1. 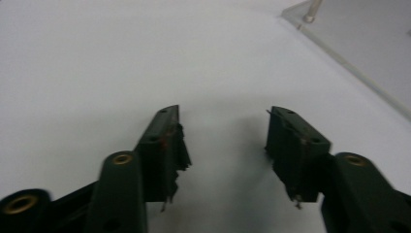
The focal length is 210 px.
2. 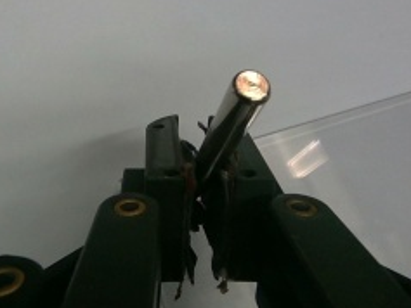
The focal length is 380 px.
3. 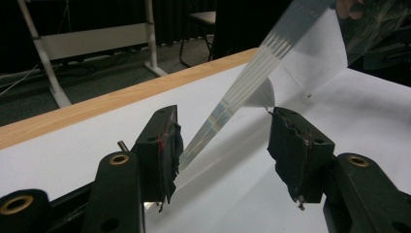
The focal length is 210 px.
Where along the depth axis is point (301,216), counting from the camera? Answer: ~8 inches.
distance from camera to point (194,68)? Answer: ~20 inches.
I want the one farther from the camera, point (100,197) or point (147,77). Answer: Point (147,77).
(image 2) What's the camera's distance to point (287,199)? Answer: ~3 inches.
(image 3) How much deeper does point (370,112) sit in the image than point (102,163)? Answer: ~12 inches.
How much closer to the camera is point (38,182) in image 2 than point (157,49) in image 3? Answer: 88 inches.
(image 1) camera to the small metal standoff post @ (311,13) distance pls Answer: ~6 inches.
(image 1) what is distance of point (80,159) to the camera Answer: ~4 inches.
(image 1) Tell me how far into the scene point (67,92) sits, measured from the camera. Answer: ~5 inches.
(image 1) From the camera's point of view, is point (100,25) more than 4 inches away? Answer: Yes.
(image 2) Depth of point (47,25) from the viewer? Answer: ~5 inches.
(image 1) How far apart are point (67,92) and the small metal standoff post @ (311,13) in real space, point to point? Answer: ~7 inches.
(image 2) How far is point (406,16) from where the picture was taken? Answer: ~7 inches.
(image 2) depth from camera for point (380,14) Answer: ~7 inches.
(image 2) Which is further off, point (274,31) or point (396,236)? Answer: Point (274,31).
